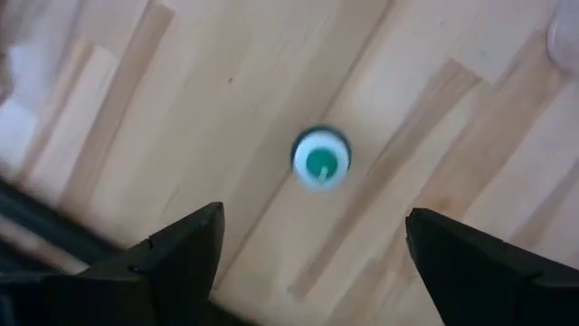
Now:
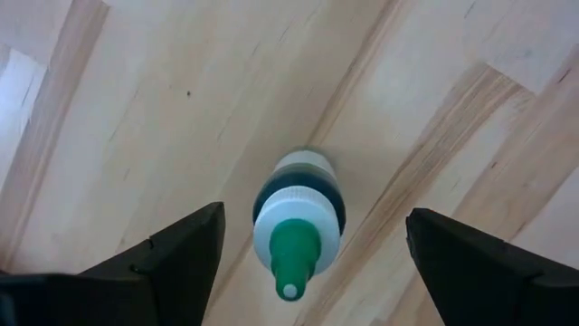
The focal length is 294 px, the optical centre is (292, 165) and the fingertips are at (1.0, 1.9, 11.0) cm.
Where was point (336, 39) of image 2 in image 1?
[343, 42]
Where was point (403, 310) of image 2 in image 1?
[392, 255]
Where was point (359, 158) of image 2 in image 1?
[359, 132]
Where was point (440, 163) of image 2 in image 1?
[420, 137]
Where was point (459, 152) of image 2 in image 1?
[434, 128]
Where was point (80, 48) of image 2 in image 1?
[147, 43]
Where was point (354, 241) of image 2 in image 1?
[355, 196]
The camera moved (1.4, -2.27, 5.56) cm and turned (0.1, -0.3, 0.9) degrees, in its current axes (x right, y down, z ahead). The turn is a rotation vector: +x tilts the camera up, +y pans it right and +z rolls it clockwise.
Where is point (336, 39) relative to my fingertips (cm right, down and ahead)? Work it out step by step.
Match in image 1: (343, 42)
Lens distortion: small
Corrected for the turn = (343, 42) rotated by (-0.1, 0.3, -0.9) degrees = (343, 42)
Shift in x = 343 - 336 = 7 px, too small to triangulate
Depth by eye ~ 16.6 cm
Right of the camera = (x - centre x) * depth / focal length = (336 - 292) * 16.6 / 294 = 2.5 cm
Down from the camera = (y - centre y) * depth / focal length = (39 - 165) * 16.6 / 294 = -7.1 cm
From the fingertips = (right, down, depth) - fingertips = (2.5, -7.1, 16.6) - (1.0, 1.9, 11.0) = (1.5, -9.0, 5.6) cm
If I closed now, would that point be between the fingertips? no
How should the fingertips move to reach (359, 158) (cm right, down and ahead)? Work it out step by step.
Match in image 1: (359, 132)
Lens distortion: small
Corrected for the turn = (359, 132) rotated by (-0.1, 0.3, -0.9) degrees = (360, 131)
Shift in y = 131 - 158 = -27 px
Pixels from centre = 131 - 165 = -34 px
Depth = (focal length * move down - pixels from centre * move ahead) / shift = (294 * (-2.27) - (-34) * 5.56) / (-27) = (-667.38 - (-189.04)) / (-27) = -478.34 / (-27) = 17.7 cm
Right of the camera = (x - centre x) * depth / focal length = (359 - 292) * 17.7 / 294 = 4.0 cm
Down from the camera = (y - centre y) * depth / focal length = (158 - 165) * 17.7 / 294 = -0.4 cm
From the fingertips = (right, down, depth) - fingertips = (4.0, -0.4, 17.7) - (1.0, 1.9, 11.0) = (3.0, -2.3, 6.7) cm
If I closed now, would that point be between the fingertips? no
